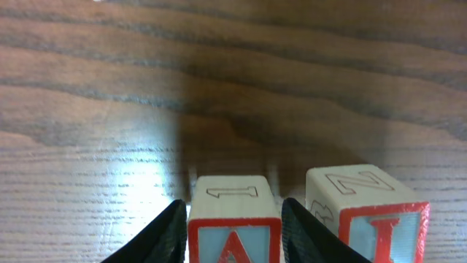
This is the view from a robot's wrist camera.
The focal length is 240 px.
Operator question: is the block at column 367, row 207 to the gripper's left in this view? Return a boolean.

false

